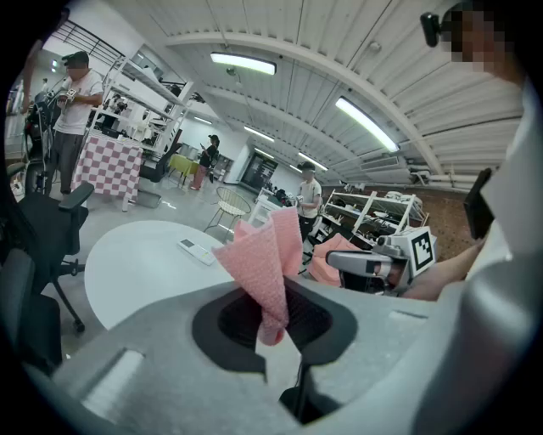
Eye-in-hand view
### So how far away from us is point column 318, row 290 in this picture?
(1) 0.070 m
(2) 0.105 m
1

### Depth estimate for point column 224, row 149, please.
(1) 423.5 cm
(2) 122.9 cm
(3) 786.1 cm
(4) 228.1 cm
1

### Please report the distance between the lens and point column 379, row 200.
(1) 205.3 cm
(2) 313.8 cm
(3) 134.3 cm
1

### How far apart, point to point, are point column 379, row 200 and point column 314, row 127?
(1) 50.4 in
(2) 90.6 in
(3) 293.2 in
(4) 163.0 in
2

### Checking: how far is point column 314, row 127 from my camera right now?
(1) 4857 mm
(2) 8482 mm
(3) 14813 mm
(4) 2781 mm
4

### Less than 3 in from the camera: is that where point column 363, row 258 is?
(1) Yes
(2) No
2

